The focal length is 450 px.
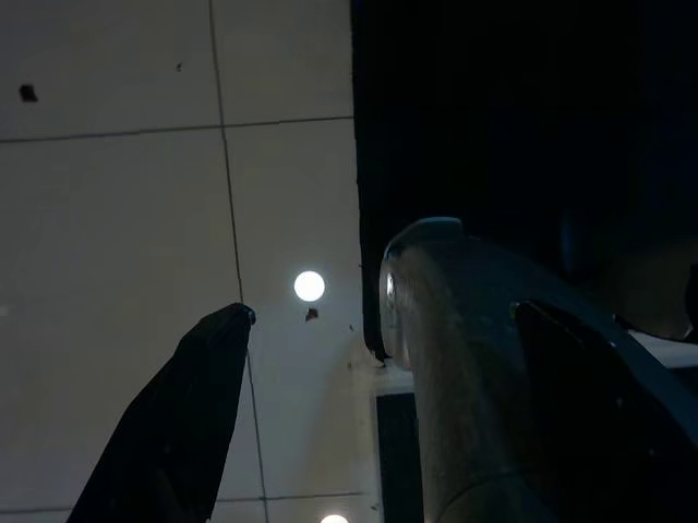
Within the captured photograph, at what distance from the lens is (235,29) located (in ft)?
2.172

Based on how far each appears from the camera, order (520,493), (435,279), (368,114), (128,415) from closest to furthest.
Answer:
1. (128,415)
2. (520,493)
3. (435,279)
4. (368,114)

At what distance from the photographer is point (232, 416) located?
0.098m

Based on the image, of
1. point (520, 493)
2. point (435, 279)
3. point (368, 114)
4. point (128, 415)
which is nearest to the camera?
point (128, 415)

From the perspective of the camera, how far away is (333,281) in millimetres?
737

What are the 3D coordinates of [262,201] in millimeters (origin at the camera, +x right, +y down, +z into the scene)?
(-145, -94, 712)

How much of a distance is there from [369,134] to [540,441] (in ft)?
2.005

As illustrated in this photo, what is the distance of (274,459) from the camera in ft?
2.642

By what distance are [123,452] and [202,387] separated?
0.059ft

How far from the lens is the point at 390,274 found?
304mm

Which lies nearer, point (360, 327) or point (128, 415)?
point (128, 415)

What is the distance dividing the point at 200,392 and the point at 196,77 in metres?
0.701

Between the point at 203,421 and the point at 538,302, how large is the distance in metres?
0.075

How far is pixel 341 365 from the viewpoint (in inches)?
30.14

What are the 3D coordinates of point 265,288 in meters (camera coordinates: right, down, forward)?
(-0.146, 0.047, 0.741)

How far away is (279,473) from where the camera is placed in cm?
80.9

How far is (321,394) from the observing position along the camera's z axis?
77.9 cm

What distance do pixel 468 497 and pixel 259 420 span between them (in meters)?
0.750

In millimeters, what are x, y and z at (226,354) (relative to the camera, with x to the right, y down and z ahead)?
(-27, 20, 94)

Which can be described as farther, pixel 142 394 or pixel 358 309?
pixel 358 309

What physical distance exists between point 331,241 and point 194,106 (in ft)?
0.972

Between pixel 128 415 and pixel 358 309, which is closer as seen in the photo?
pixel 128 415

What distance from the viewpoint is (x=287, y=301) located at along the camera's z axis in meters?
0.745
